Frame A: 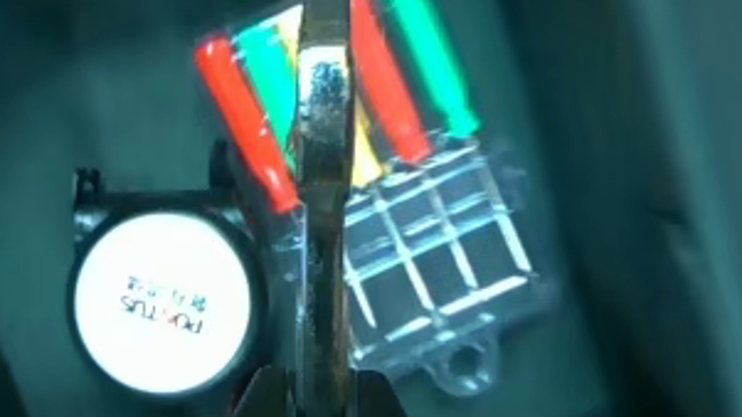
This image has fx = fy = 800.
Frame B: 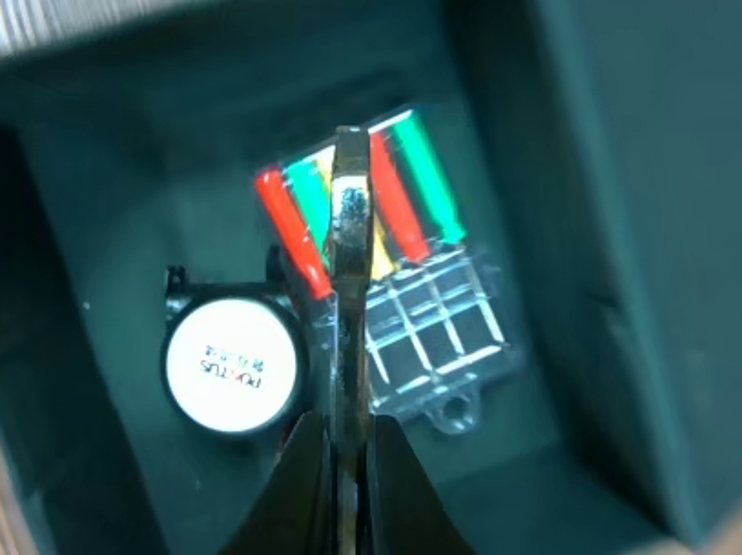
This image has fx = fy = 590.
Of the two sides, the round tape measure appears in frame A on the left.
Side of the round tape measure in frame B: left.
